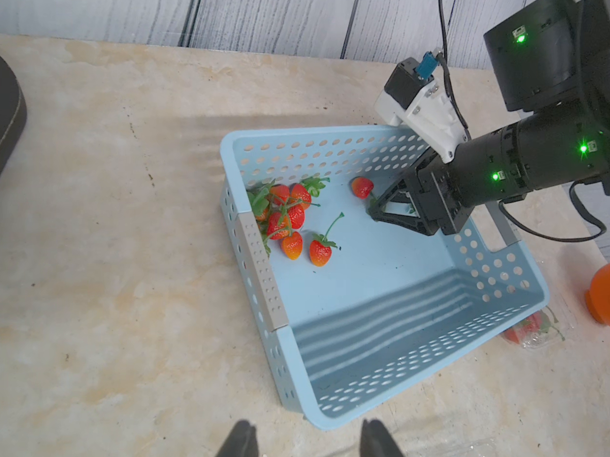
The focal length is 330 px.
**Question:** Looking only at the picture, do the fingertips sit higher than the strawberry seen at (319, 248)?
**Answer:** no

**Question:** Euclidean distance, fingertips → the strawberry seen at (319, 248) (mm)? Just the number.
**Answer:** 224

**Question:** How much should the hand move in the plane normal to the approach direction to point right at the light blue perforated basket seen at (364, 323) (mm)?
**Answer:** 68 to the right, 126 down

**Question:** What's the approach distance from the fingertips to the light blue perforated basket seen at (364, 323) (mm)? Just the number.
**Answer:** 192

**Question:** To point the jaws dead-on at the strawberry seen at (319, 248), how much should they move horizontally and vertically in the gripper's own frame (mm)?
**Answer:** 23 to the right, 60 down

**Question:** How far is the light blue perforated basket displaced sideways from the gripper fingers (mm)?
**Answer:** 68 to the right

